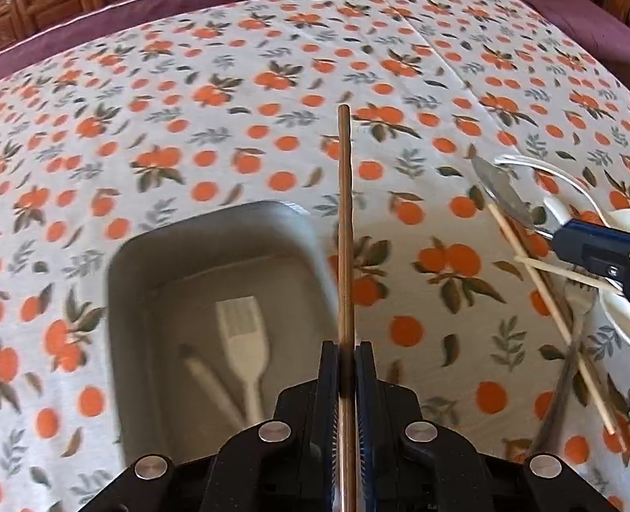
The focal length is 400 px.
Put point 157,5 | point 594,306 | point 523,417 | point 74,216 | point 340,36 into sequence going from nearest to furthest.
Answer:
point 523,417 → point 594,306 → point 74,216 → point 340,36 → point 157,5

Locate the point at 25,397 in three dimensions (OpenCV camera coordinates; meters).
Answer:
(-0.207, 0.098, 0.213)

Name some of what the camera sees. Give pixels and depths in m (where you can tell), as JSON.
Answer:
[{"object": "brown wooden chopstick", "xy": [345, 229]}, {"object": "grey tray", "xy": [135, 262], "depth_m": 0.221}, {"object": "metal fork", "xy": [569, 365], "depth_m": 0.214}, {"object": "white fork", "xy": [245, 339], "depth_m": 0.225}]

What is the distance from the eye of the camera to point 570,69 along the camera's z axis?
425mm

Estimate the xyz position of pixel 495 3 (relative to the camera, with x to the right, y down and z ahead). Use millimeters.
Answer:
(308, -448, 546)

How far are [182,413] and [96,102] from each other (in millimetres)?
376

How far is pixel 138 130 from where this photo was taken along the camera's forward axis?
1.168ft

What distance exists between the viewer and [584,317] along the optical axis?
233 millimetres

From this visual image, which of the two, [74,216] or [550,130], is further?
[550,130]

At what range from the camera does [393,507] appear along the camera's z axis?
63mm

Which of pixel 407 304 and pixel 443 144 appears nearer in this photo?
pixel 407 304

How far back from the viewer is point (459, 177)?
306 millimetres

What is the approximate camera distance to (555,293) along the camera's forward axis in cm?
24.5

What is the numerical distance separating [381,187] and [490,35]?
1.201ft

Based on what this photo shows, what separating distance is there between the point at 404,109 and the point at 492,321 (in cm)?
22.1

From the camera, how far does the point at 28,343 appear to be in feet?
0.773

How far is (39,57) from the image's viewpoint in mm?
757

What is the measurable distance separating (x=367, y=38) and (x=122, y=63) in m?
0.324
